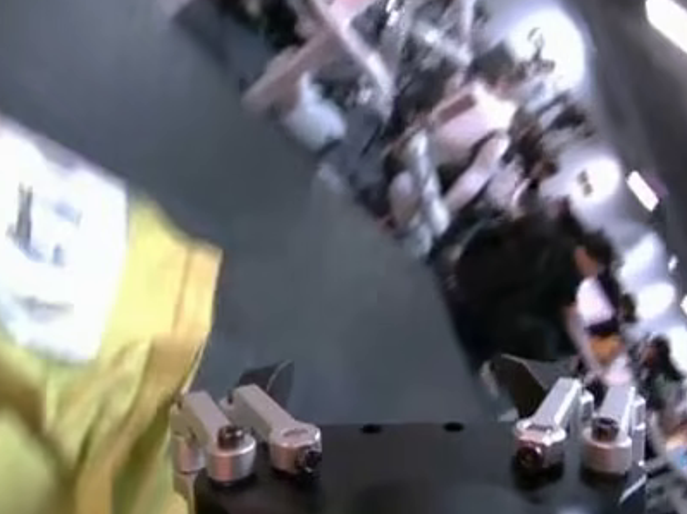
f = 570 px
Estimate the distance from the camera to the spot at x=252, y=348. Answer in feet. Just the number.
Answer: 1.4
Need the closer of the spot at x=653, y=45 and the spot at x=477, y=348 to the camera.
Answer: spot at x=477, y=348
The spot at x=486, y=337 vs the spot at x=608, y=2, which is nearer the lens?
Answer: spot at x=486, y=337
Estimate the true distance between the spot at x=477, y=348 and the spot at x=625, y=131. Answer in feet. Just the number.
Answer: 14.0
So how far is the spot at x=486, y=337 from the spot at x=608, y=2 in feet? Just the number.
Answer: 15.0
Distance of the spot at x=625, y=131 from the lens in feet? Just the number.
Answer: 20.4
Estimate depth: the spot at x=660, y=174. Answer in feet. Just the number.
Answer: 20.5
